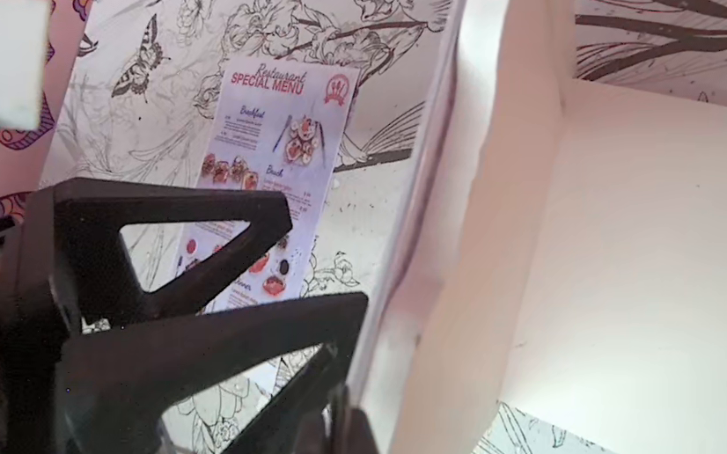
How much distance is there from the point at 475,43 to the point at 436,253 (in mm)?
39

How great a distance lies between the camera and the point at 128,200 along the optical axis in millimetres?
199

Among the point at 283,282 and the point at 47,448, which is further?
the point at 283,282

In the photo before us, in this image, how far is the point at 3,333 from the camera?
0.15 m

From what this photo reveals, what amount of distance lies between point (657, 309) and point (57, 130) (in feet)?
1.97

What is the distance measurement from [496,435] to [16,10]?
283 mm

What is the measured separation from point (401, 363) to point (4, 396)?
3.77 inches

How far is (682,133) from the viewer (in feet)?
0.94

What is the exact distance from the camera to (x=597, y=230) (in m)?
0.30

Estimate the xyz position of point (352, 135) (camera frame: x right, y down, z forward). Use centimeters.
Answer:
(-0.8, -6.1, 40.0)

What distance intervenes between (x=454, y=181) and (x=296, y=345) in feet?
0.20

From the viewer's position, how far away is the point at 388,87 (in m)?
0.39

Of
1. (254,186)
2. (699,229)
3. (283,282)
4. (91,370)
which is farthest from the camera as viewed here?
(254,186)

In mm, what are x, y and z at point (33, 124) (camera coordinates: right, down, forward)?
(-76, -22, 130)

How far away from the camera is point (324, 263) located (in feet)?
1.31

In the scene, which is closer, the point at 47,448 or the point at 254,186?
the point at 47,448

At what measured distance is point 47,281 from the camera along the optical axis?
0.15m

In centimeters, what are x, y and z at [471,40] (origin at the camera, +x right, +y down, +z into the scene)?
(2.1, -3.5, 11.3)

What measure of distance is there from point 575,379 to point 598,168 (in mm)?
96

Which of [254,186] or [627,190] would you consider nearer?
[627,190]

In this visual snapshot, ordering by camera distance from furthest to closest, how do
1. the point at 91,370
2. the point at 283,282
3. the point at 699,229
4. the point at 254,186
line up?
the point at 254,186
the point at 283,282
the point at 699,229
the point at 91,370

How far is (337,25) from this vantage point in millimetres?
421

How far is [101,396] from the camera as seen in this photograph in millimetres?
123
